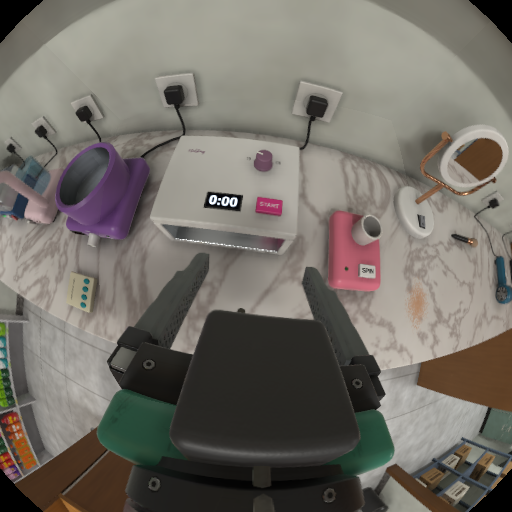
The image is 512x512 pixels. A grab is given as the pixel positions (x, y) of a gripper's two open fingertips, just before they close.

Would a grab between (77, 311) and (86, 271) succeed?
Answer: Yes

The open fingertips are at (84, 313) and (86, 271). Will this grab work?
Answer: Yes

